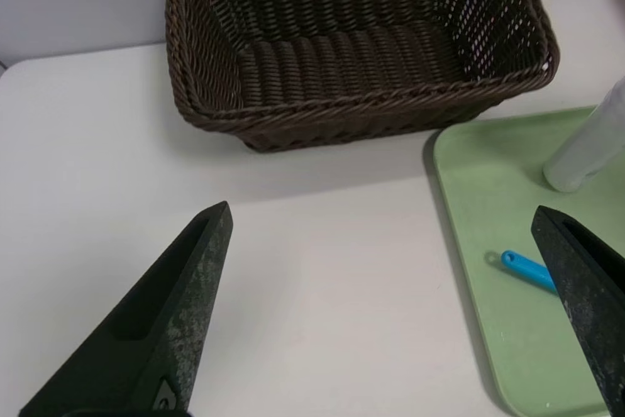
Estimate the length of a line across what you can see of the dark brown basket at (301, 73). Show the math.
Physical span ≈ 29.1 cm
Opposite edges: (170, 75), (553, 75)
Apparent span = 553 - 170 = 383 px
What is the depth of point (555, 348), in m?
0.33
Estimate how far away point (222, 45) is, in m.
0.40
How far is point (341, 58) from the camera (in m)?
0.42
